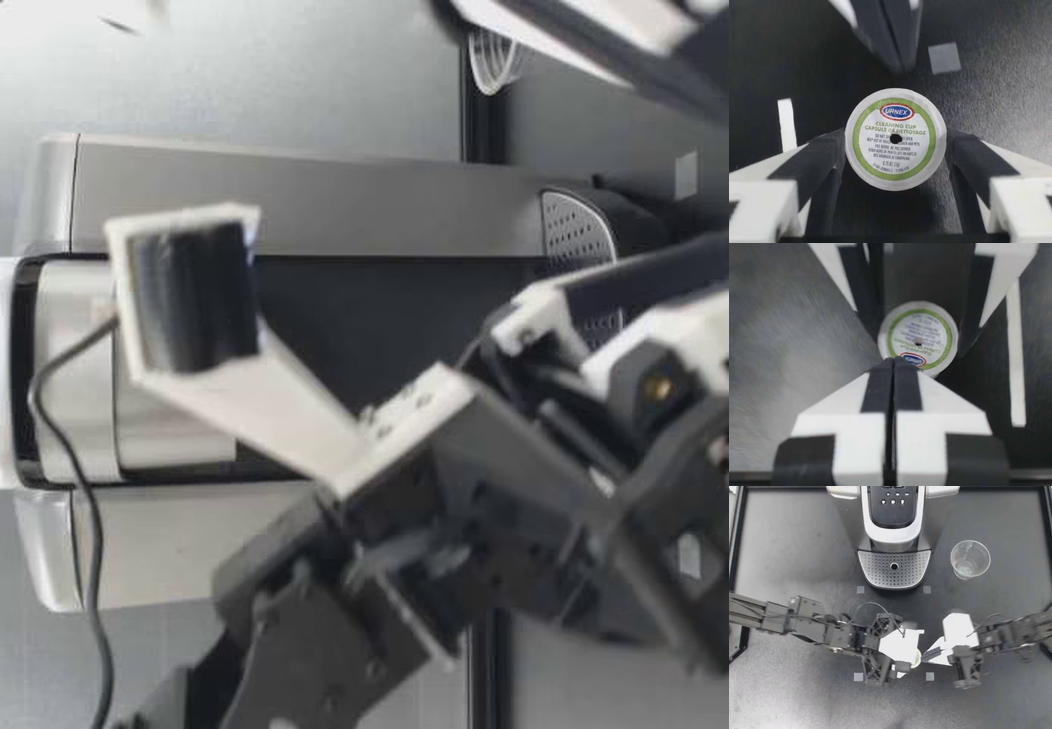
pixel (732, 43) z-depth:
20 centimeters
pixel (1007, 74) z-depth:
20 centimeters
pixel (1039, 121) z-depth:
19 centimeters
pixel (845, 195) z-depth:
19 centimeters
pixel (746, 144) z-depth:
20 centimeters
